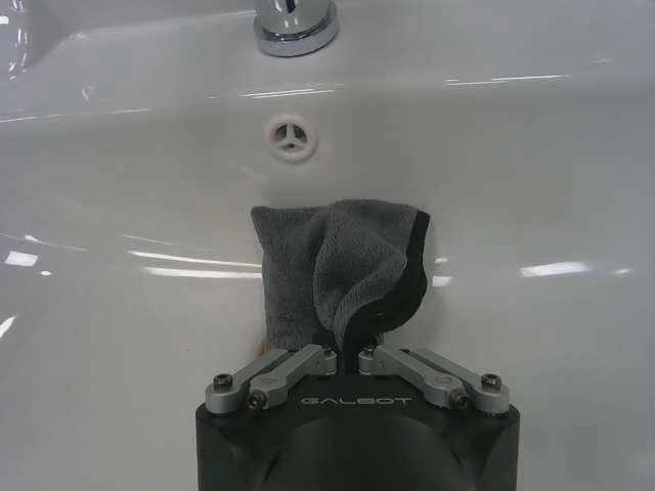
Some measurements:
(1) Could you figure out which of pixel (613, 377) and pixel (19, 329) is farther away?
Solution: Pixel (19, 329), I'd say.
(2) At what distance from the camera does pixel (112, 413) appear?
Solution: 24.6 centimeters.
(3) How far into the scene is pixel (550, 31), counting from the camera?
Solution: 19.4 centimeters or so.
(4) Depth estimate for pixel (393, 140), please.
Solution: Pixel (393, 140) sits about 20.6 centimeters away.
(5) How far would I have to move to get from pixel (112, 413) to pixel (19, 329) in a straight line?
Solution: About 9.6 centimeters apart.
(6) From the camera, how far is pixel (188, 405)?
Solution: 24.0 centimeters or so.
